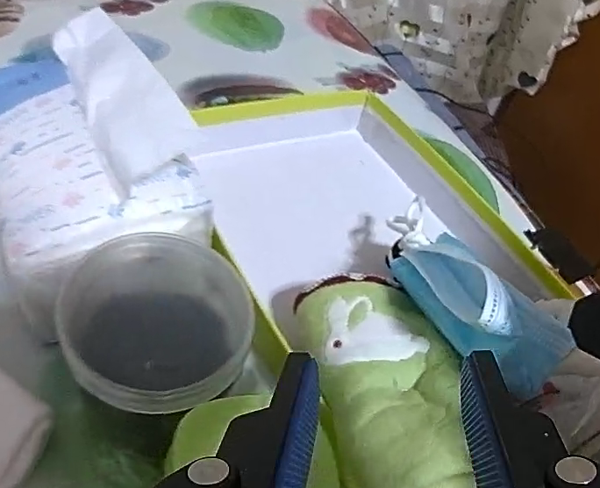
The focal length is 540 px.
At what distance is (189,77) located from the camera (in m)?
0.39

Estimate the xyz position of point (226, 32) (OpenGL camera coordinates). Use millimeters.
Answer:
(-69, 185, -451)

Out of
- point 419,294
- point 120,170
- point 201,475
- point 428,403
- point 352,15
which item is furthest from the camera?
point 352,15

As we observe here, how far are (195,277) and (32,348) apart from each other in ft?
0.31

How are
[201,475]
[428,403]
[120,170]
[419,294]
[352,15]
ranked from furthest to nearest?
1. [352,15]
2. [419,294]
3. [120,170]
4. [428,403]
5. [201,475]

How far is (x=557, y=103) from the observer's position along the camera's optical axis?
96.9cm

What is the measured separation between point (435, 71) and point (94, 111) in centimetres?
81.1

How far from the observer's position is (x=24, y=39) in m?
0.39

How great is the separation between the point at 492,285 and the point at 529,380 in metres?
0.04

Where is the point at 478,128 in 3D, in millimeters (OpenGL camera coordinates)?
(284, 186, -821)

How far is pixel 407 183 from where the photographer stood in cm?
34.8

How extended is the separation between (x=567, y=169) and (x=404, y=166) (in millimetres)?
801

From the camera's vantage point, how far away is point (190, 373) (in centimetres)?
16.6

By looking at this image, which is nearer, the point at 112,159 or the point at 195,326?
the point at 195,326

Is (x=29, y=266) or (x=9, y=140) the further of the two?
(x=9, y=140)

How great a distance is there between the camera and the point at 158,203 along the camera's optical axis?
20.5 cm

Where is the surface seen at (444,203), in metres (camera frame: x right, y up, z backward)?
(0.089, 0.025, -0.325)

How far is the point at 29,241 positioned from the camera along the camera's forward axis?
0.18 metres

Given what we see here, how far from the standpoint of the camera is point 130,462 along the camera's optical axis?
19.5 centimetres

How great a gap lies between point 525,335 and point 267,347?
0.11 m

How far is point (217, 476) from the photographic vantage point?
0.259 ft

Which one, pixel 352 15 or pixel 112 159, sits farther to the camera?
pixel 352 15

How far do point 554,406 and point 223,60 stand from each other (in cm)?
35.3
